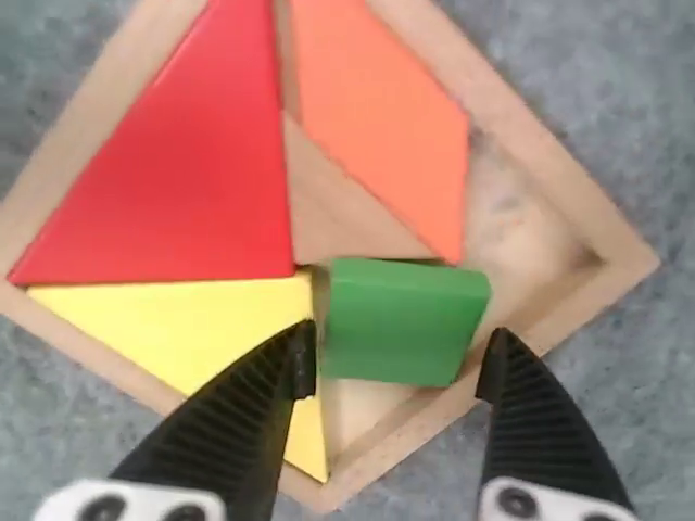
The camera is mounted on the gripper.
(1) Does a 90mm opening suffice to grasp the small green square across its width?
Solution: yep
